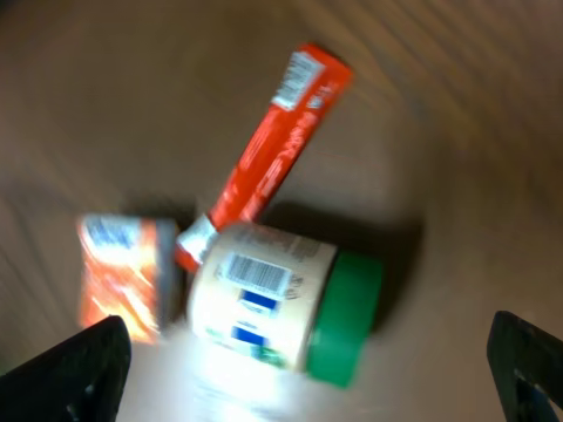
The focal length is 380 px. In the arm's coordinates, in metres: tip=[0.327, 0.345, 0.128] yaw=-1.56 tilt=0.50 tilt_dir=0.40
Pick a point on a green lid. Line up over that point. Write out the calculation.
Green lid: pixel (354, 283)
Where the gripper would land: (337, 294)
Gap right in the picture ≈ 0.007 m
Gap up in the picture ≈ 0.005 m
Picture right, in the arm's axes = (cos(yaw), sin(yaw)) = (cos(-1.56), sin(-1.56)) = (0.011, -1.000)
Picture up, in the arm's axes = (-sin(yaw), cos(yaw)) = (1.000, 0.011)
Move = gap right × picture right + gap up × picture up = 0.007 × (0.011, -1.000) + 0.005 × (1.000, 0.011) = (0.005, -0.007) m
New position = tip + move = (0.327, 0.345) + (0.005, -0.007) = (0.332, 0.338) m
Distance to move = √(0.005² + (-0.007)²) = 0.009 m
Lined up before the move (within 0.02 m)? 0.009 < 0.02, so yes
